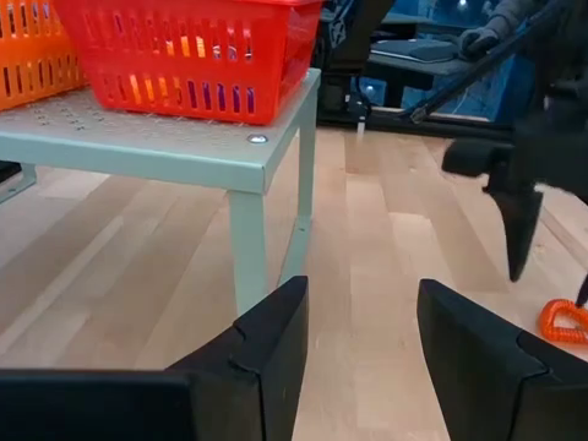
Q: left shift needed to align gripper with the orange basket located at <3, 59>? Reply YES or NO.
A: YES
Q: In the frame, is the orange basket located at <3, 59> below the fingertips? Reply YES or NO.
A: NO
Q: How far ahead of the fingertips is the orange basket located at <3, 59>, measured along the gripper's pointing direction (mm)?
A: 95 millimetres
